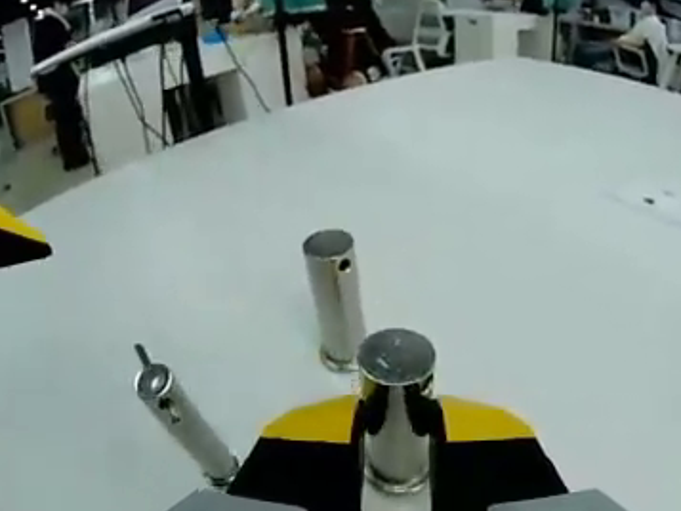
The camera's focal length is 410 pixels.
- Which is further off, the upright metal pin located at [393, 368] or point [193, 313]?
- point [193, 313]
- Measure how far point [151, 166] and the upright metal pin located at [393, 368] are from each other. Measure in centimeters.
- roughly 43 cm
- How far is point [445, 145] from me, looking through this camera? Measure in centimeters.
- roughly 39 cm
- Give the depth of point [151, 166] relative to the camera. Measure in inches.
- roughly 17 in
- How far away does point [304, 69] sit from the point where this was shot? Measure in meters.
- roughly 2.04 m
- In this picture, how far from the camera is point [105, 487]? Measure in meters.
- roughly 0.13 m
